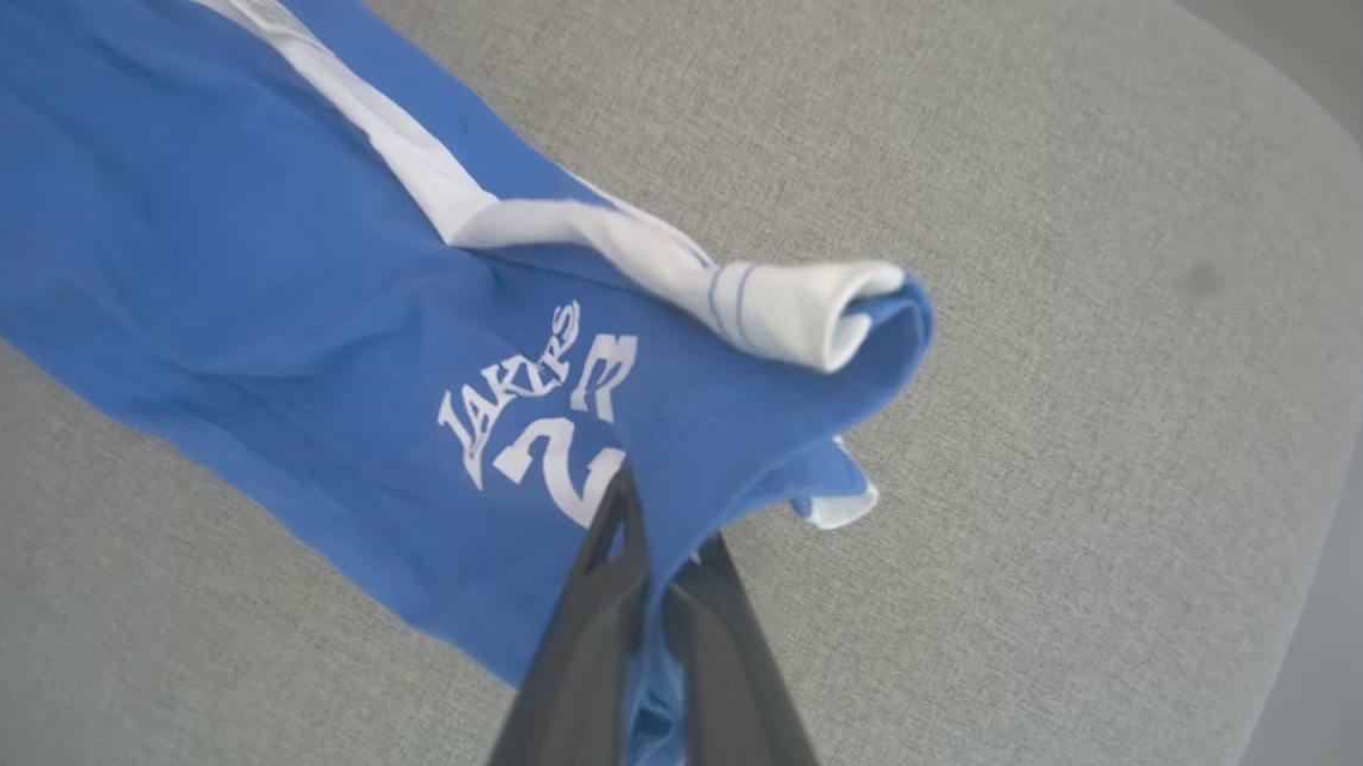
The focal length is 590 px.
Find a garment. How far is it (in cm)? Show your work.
Position in the image: (132, 190)
Endpoints: (248, 493), (452, 79)
Span in the image = √((452 − 248)² + (493 − 79)²) = 462 px
True span ≈ 14.9 cm
Depth = focal length × true span / span in the image = 590 × 14.9 / 462 = 19.0 cm
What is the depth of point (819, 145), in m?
0.215
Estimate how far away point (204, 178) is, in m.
0.179
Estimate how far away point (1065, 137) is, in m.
0.227
